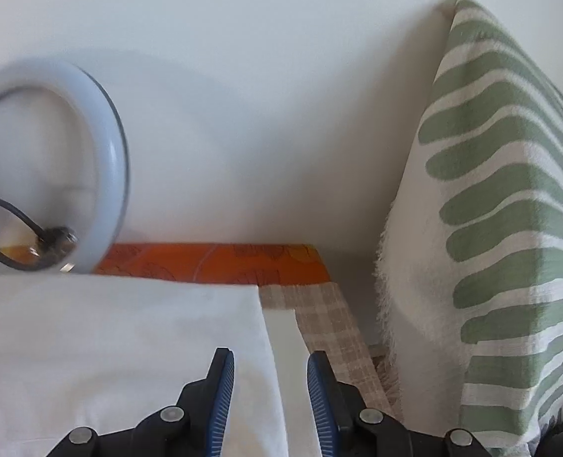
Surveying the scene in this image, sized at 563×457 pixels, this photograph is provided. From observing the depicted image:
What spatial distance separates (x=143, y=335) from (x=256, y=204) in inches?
9.02

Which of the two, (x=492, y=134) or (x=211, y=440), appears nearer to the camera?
(x=211, y=440)

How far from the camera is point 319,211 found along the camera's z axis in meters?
0.41

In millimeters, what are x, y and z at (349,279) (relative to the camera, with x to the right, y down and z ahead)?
(113, 83, 500)

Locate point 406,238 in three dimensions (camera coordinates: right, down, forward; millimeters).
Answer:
(140, 8, 326)

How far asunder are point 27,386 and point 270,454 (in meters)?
0.16

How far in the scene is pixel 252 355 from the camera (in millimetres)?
195

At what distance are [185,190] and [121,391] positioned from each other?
0.24 metres

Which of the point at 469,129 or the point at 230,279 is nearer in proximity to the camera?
the point at 469,129

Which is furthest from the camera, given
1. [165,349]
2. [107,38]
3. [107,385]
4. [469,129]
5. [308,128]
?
[308,128]

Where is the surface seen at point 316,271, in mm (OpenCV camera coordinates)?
(45, 55, 397)

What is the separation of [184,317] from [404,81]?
1.136 feet

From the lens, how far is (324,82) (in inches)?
12.13

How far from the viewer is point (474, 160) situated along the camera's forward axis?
0.26 m

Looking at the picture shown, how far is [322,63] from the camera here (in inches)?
11.63

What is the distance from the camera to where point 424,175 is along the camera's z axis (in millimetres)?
306

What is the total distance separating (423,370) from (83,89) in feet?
1.41

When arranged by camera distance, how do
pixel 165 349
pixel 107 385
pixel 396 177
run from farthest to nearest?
pixel 396 177 → pixel 165 349 → pixel 107 385

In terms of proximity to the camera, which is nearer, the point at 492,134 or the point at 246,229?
the point at 492,134

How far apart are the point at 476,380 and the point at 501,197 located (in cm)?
17.6

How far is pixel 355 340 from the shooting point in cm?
30.9

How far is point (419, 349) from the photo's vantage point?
0.29 m

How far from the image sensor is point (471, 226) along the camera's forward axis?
26.3 centimetres
